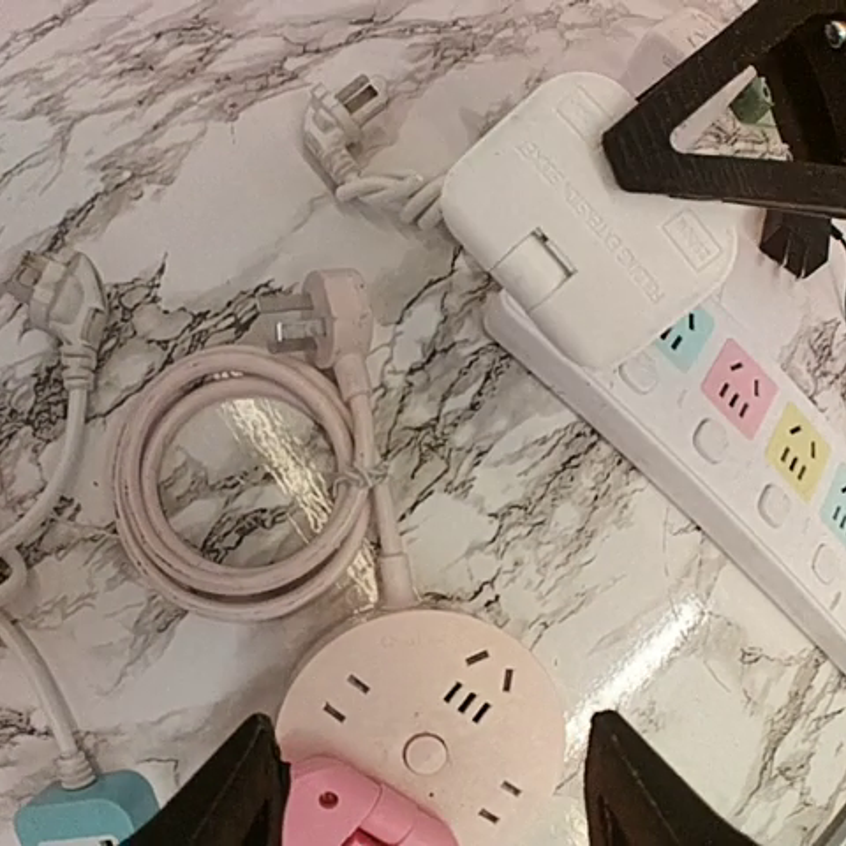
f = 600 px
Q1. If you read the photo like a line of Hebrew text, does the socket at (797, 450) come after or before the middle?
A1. Before

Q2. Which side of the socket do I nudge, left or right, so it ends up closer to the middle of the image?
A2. Right

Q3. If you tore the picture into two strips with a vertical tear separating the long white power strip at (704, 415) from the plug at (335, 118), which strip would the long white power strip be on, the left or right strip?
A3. Right

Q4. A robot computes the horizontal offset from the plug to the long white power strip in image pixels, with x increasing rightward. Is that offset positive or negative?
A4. Positive

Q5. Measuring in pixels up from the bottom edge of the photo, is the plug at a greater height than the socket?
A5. Yes

